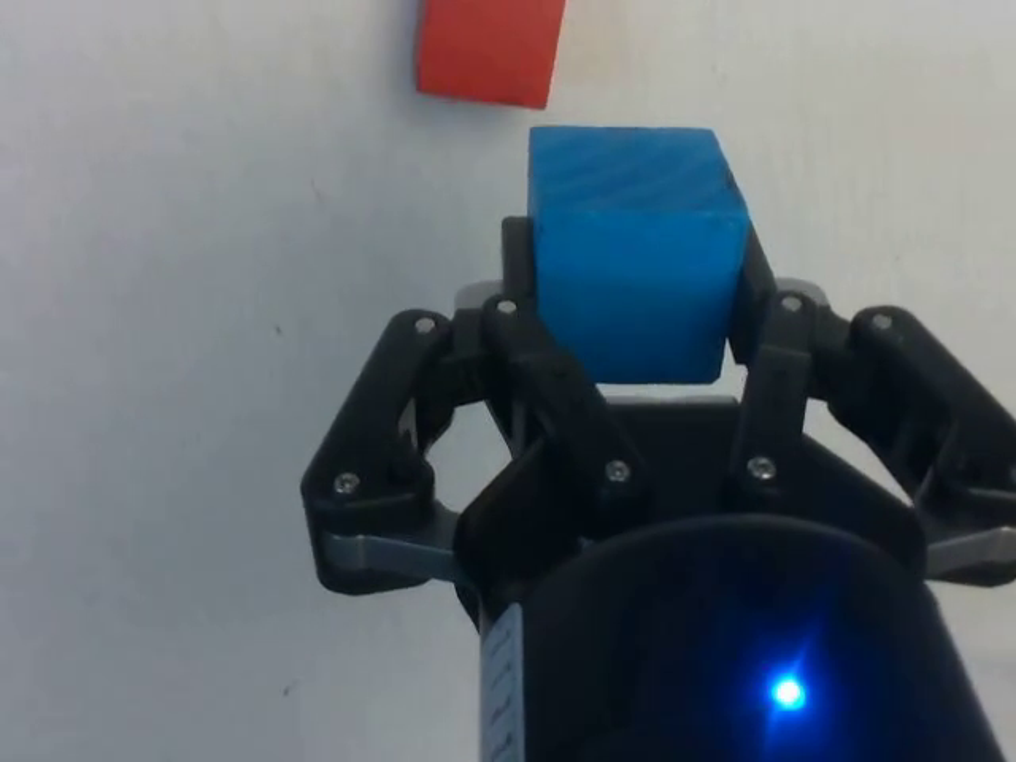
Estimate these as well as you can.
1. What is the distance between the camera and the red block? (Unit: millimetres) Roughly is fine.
I'd say 351 mm.
